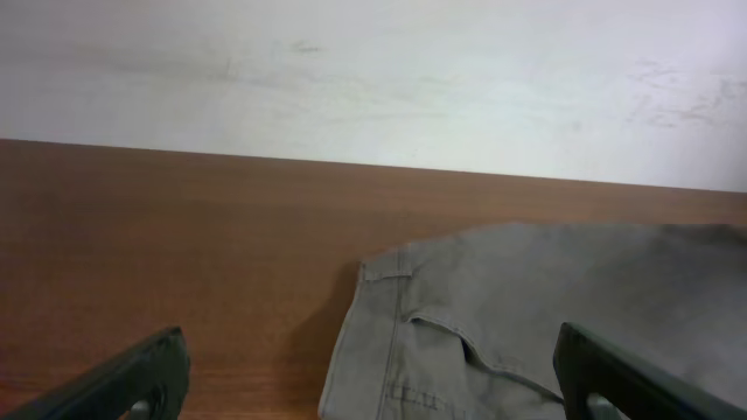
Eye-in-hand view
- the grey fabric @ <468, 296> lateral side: Right
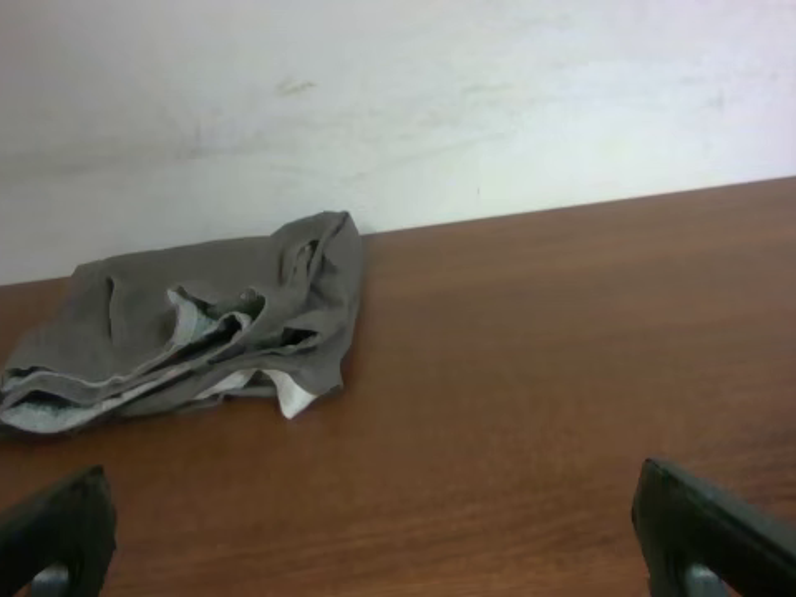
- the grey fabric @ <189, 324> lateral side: Left
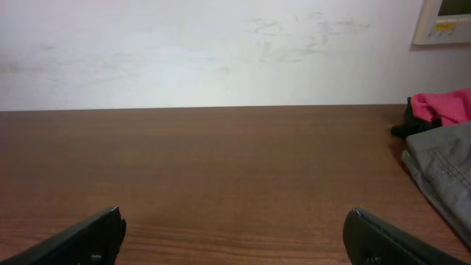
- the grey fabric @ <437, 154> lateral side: Right
